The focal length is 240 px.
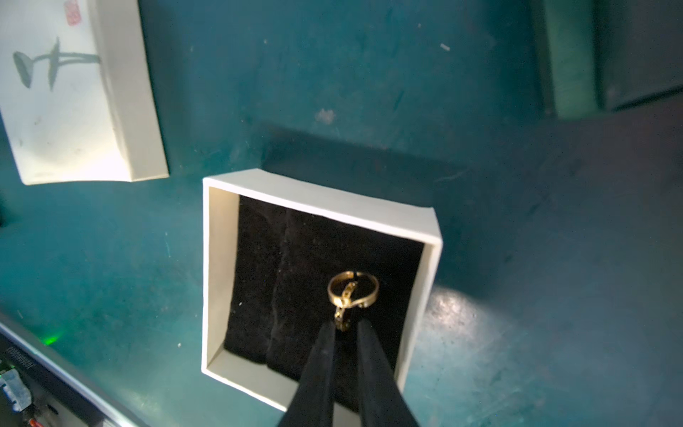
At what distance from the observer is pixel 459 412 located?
114 millimetres

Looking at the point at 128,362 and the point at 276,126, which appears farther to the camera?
the point at 128,362

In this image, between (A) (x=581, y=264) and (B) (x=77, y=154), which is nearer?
(A) (x=581, y=264)

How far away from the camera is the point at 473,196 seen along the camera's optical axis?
9.5 cm

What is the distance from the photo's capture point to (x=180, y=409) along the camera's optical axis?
172 millimetres

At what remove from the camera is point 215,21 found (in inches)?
4.36

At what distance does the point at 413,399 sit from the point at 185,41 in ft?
0.655

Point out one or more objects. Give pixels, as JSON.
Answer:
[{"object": "lift-off lid box", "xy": [317, 196]}]

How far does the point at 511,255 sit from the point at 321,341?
80mm

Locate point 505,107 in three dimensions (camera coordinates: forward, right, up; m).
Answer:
(0.087, 0.060, 0.033)

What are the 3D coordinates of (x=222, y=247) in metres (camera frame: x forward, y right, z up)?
(0.096, -0.047, -0.015)

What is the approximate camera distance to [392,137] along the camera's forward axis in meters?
0.099

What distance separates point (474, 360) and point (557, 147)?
8.9cm

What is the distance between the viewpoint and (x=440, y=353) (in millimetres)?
111

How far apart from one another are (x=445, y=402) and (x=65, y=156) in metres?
0.225

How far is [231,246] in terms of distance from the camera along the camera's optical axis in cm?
9.9

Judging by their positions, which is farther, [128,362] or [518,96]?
[128,362]

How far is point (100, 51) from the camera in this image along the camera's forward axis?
0.352 feet
